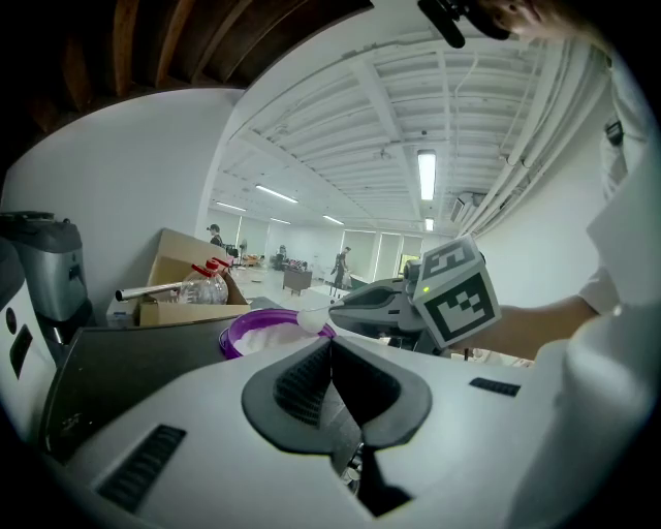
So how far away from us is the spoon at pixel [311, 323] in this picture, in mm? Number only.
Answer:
237
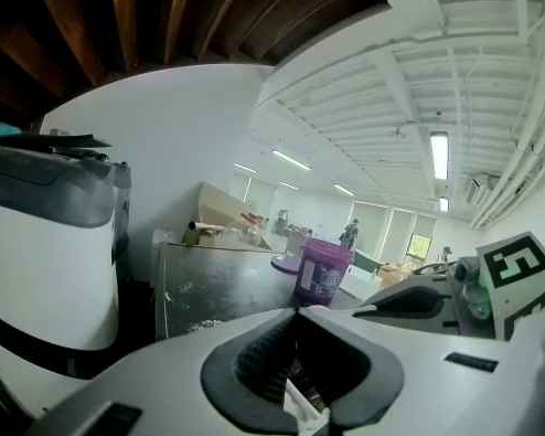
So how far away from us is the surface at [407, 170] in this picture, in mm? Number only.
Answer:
2733
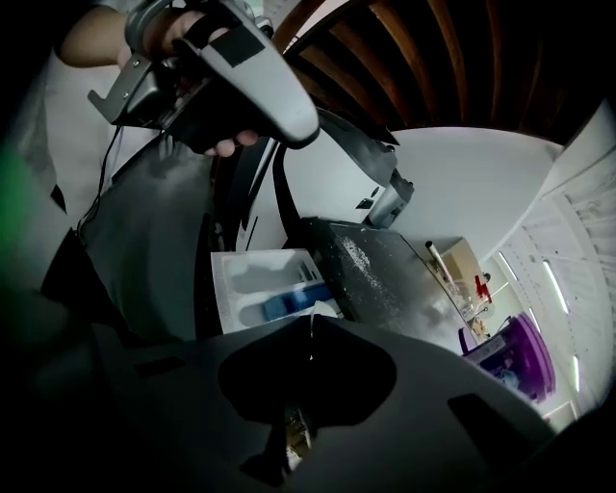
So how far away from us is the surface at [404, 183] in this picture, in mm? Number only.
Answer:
920
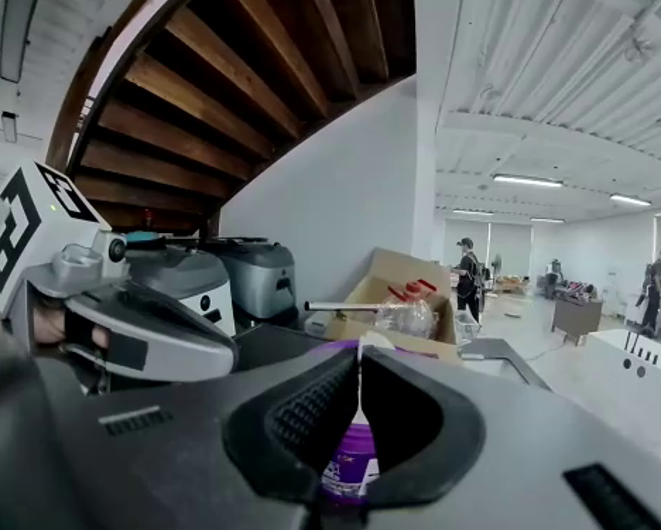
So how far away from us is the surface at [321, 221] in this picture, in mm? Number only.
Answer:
1613
